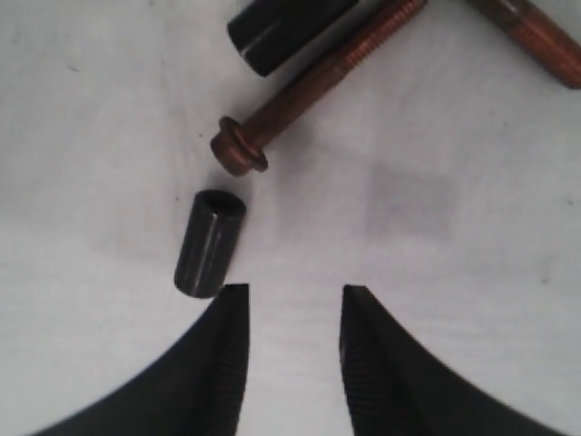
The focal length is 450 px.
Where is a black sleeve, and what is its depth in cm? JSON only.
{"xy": [211, 242], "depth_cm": 15.1}
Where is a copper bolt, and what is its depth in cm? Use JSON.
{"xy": [309, 86], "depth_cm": 13.1}
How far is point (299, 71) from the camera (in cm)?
14.2
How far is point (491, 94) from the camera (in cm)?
13.5
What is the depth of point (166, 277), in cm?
17.9
